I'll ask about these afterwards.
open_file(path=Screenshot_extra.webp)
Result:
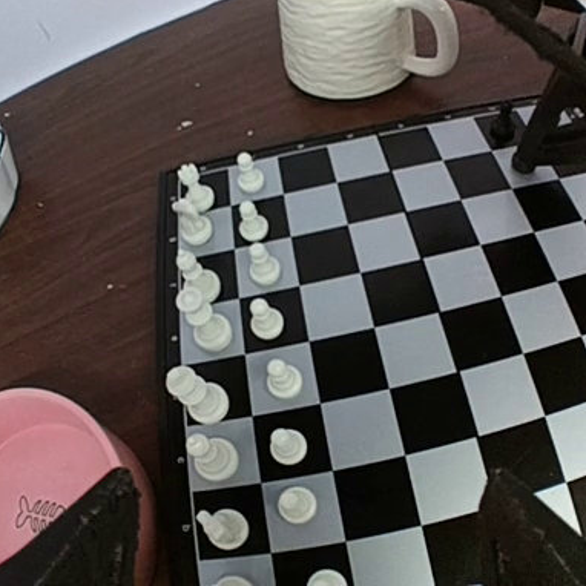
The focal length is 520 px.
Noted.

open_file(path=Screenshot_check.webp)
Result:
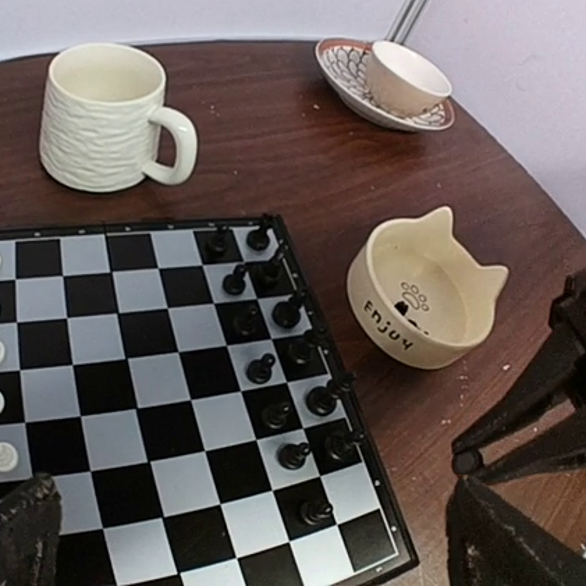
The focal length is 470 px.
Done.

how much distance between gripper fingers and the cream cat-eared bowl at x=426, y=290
33.3 cm
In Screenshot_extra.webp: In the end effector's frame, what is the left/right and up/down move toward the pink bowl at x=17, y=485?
15.3 cm to the left and 12.5 cm down
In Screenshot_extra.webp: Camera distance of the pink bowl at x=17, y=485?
22.0 cm
